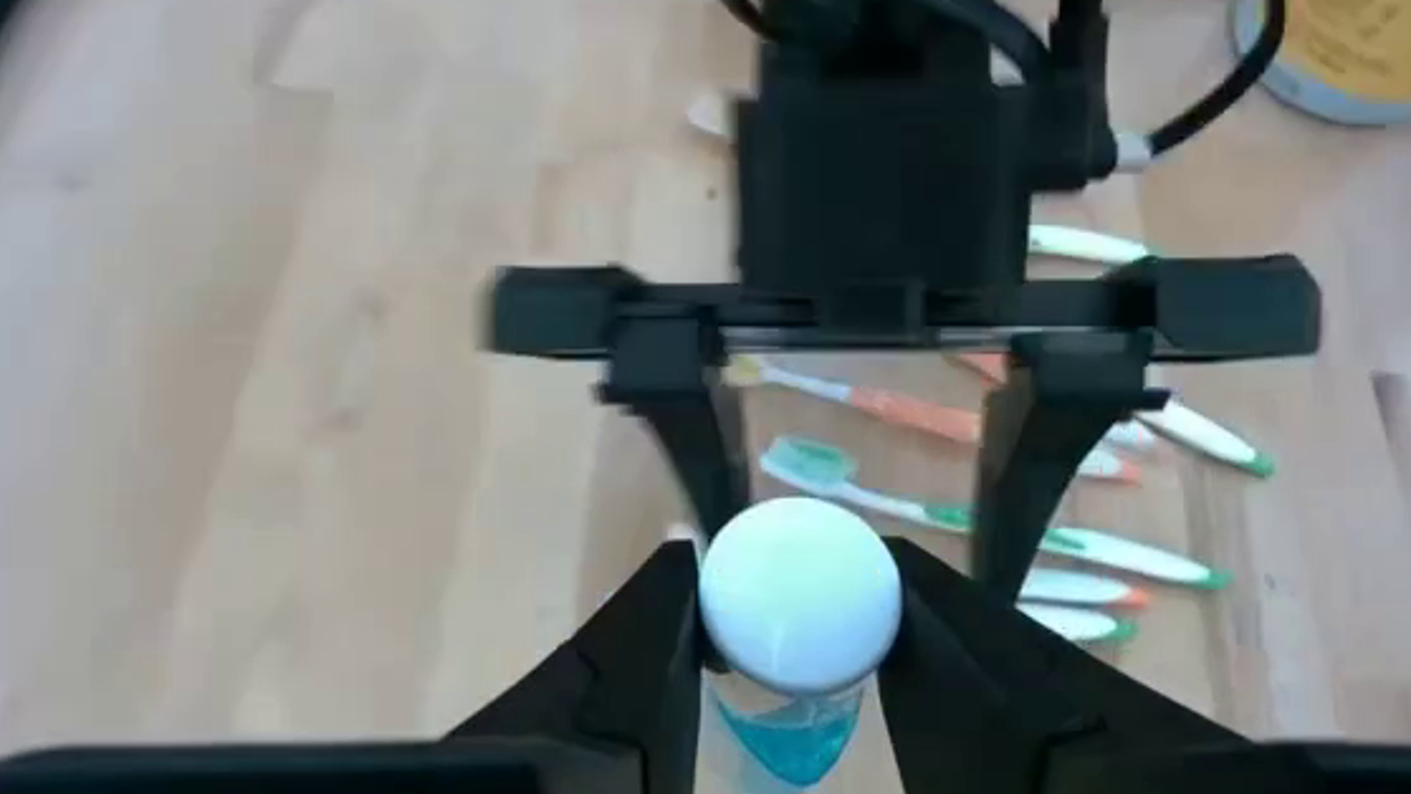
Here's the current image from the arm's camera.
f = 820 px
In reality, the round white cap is 22 millimeters wide.
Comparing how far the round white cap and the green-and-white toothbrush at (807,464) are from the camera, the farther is the green-and-white toothbrush.
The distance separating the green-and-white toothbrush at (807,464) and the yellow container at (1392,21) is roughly 332 millimeters.
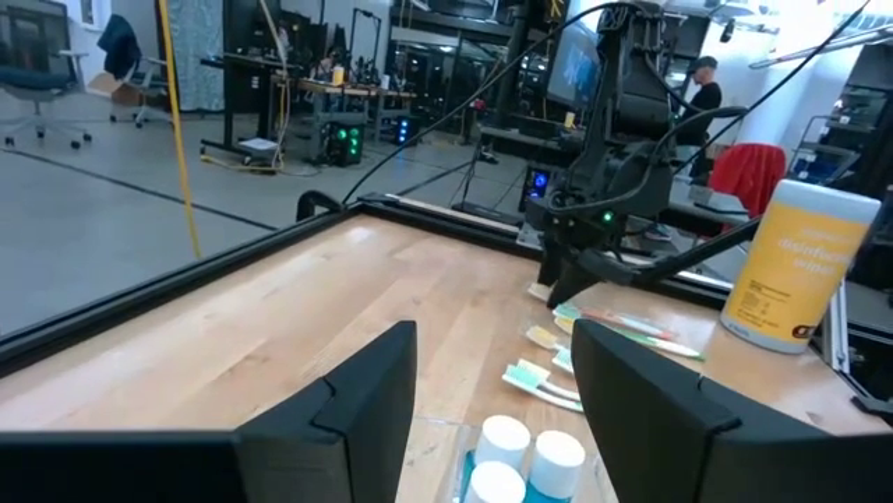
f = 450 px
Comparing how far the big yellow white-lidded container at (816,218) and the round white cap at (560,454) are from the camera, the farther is the big yellow white-lidded container.
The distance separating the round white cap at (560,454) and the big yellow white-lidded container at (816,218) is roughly 535 millimeters.
